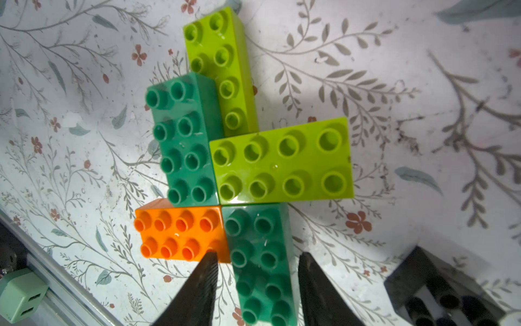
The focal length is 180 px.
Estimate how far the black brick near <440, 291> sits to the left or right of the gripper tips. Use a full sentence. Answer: The TCP must translate sideways to align with the black brick near <440, 291>, by 87 millimeters right.
